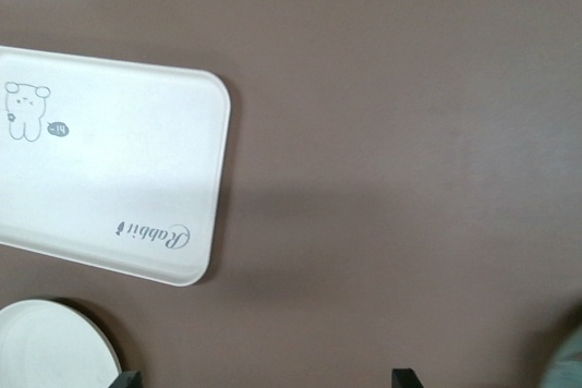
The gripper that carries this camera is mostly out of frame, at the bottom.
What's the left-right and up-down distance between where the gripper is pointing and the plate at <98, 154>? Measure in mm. The sideways and vertical offset from the gripper's axis to the plate at <98, 154> is 200 mm to the left and 101 mm up.
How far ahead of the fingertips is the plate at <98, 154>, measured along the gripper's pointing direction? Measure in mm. The plate at <98, 154> lies ahead of the gripper tips, along the gripper axis, by 306 mm.
